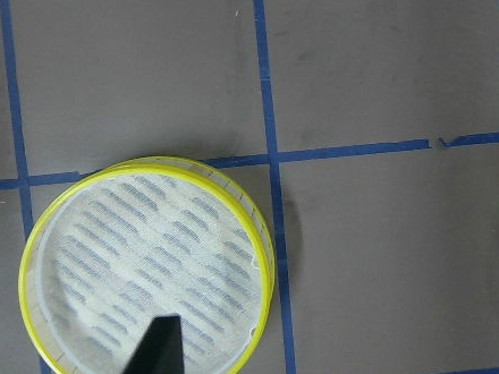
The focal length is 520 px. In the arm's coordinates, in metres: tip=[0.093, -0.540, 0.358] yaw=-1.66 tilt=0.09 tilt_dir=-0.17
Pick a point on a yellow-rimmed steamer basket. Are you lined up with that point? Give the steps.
Yellow-rimmed steamer basket: at (157, 236)
Where the gripper would land: (310, 190)
Error right in the picture ≈ -0.145 m
Error up in the picture ≈ -0.038 m
Picture right, in the arm's axes = (cos(yaw), sin(yaw)) = (cos(-1.66), sin(-1.66)) = (-0.089, -0.996)
Picture up, in the arm's axes = (-sin(yaw), cos(yaw)) = (0.996, -0.089)
Move = error right × picture right + error up × picture up = -0.145 × (-0.089, -0.996) + (-0.038) × (0.996, -0.089) = (-0.025, 0.148) m
New position = tip + move = (0.093, -0.540) + (-0.025, 0.148) = (0.068, -0.392) m
Distance to move = √((-0.025)² + 0.148²) = 0.150 m
Lined up (within 0.02 m)? 0.150 ≥ 0.02, so no
